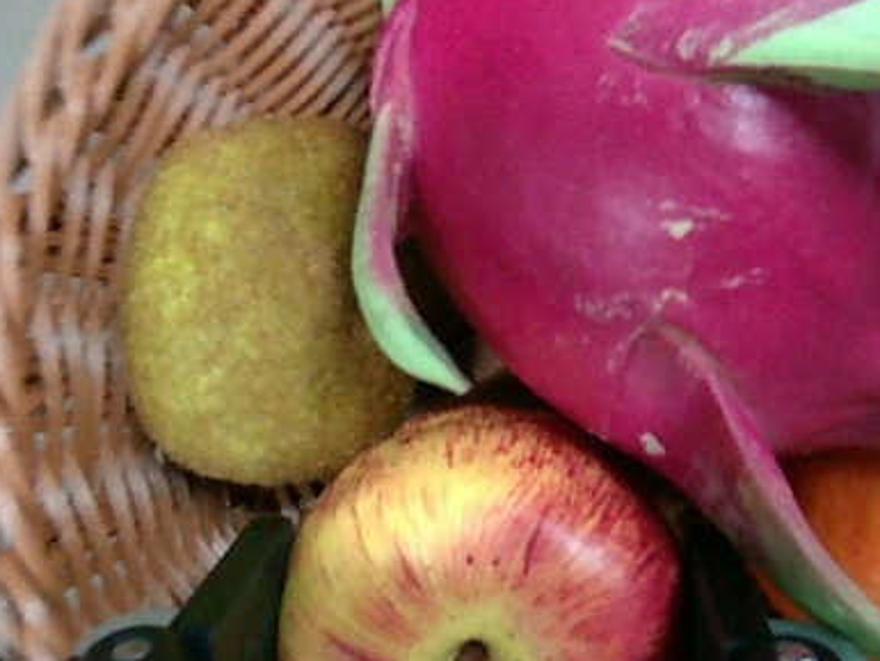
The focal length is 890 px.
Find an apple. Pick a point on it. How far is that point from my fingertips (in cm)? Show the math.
Where the fingertips would meet: pixel (488, 594), depth ≈ 16.4 cm
Apple: pixel (478, 632), depth ≈ 13.6 cm
Forward = object depth − fingertip depth = 13.6 − 16.4 = -2.8 cm
Right of the fingertips ≈ 0.0 cm
Down from the fingertips ≈ -0.5 cm
Distance = √(forward² + right² + down²) = √((-2.8)² + 0.0² + (-0.5)²) = 2.8 cm
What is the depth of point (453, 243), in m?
0.140
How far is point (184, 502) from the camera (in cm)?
17.1
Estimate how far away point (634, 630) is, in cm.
13.5
